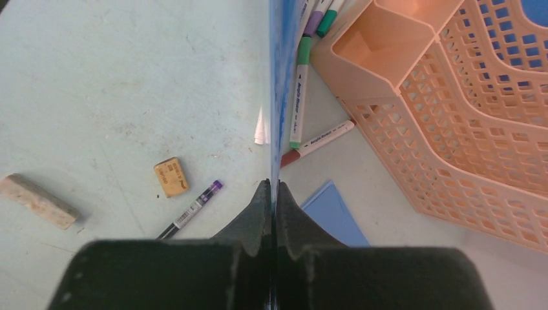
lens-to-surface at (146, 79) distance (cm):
24.5
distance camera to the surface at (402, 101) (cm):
27.2
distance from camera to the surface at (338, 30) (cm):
29.5
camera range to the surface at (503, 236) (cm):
34.4
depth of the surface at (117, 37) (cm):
23.1
